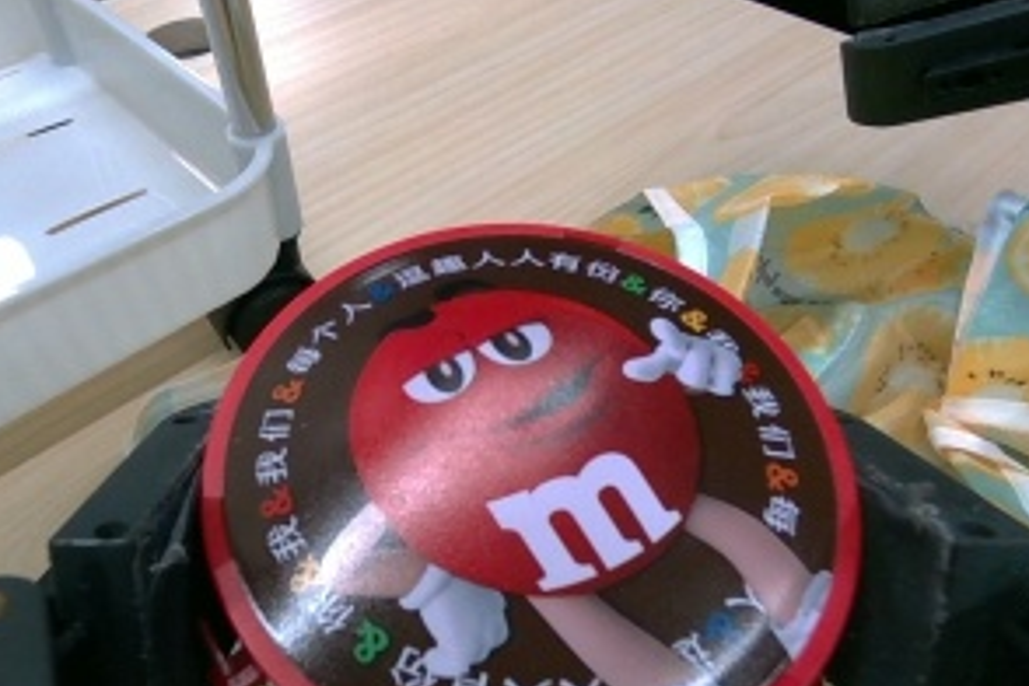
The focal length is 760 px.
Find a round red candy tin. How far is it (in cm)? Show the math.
Location: (530, 498)
Endpoints: (204, 514), (855, 514)
Size in pixels = 855 − 204 = 651 px
Physical size ≈ 6.5 cm
Depth = focal length × physical size ÷ size in pixels = 760 × 6.5 ÷ 651 = 7.6 cm
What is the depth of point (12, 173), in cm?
27.2
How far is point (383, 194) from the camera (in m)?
0.323
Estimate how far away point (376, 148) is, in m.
0.345
